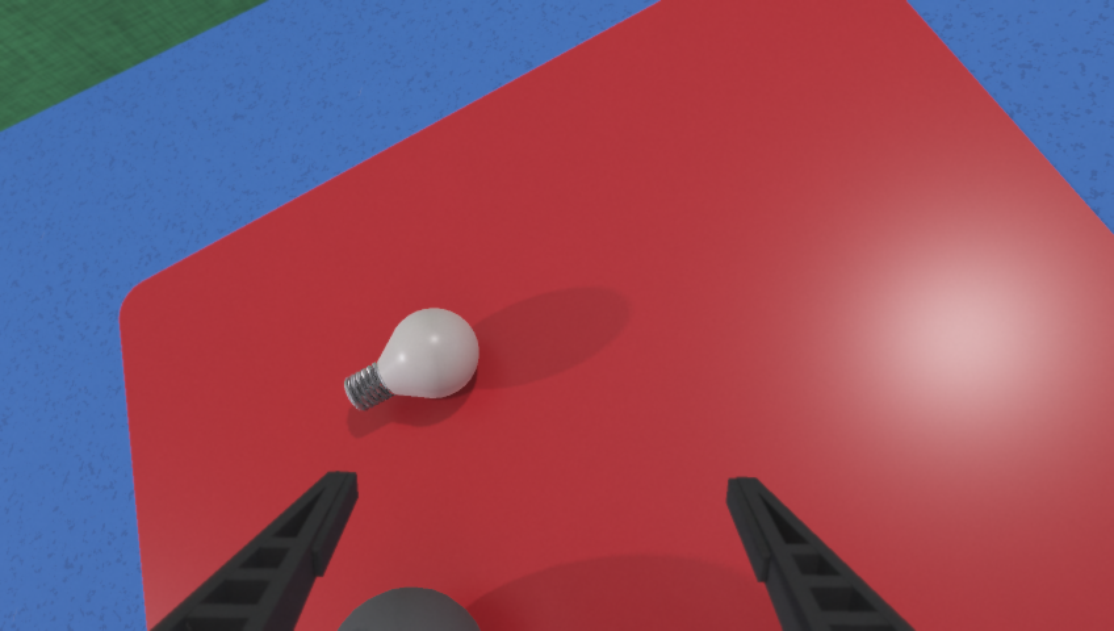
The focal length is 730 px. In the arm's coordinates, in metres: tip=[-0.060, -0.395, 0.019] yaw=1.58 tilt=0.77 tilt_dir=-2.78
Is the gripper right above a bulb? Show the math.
Bulb: at (418, 360)
Going straight down, the gripper lands at: (638, 531)
Gap right in the picture ~ -0.066 m
Gap up in the picture ~ 0.052 m
Picture right, in the arm's axes = (cos(yaw), sin(yaw)) = (cos(1.58), sin(1.58)) = (-0.009, 1.000)
Picture up, in the arm's axes = (-sin(yaw), cos(yaw)) = (-1.000, -0.009)
Move = gap right * picture right + gap up * picture up = -0.066 * (-0.009, 1.000) + 0.052 * (-1.000, -0.009) = (-0.051, -0.066) m
Goal = tip + move = (-0.060, -0.395) + (-0.051, -0.066) = (-0.111, -0.461) m
Length of the move = sqrt((-0.051)**2 + (-0.066)**2) = 0.083 m
Lined up (within 0.02 m)? 0.083 >= 0.02, so no
